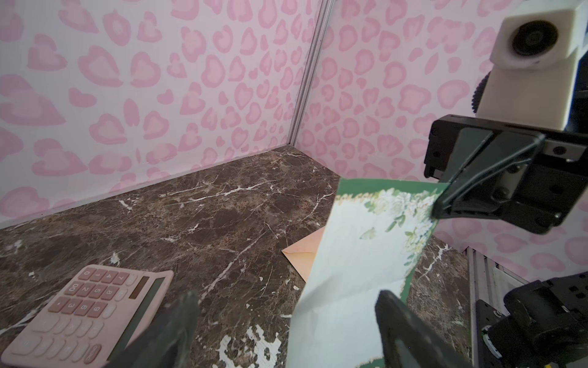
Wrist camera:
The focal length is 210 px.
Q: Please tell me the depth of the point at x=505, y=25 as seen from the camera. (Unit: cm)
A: 12.9
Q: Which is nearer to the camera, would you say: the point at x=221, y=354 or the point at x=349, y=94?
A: point at x=221, y=354
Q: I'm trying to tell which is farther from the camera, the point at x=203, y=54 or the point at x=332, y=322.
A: point at x=203, y=54
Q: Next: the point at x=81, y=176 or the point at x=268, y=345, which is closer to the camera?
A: point at x=268, y=345
